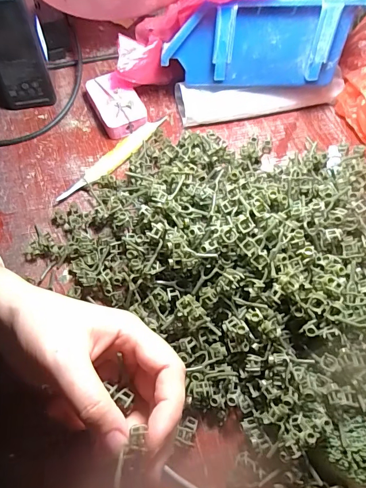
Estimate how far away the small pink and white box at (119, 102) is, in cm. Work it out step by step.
Edge pixels: (99, 76), (132, 133)
Real span: about 7.0 cm
Span in pixels = sqrt((132 - 99)^2 + (133 - 76)^2) = 66 px
Focal length: about 360 px
Depth = focal length * real span / span in pixels = 360 * 7.0 / 66 = 38.2 cm
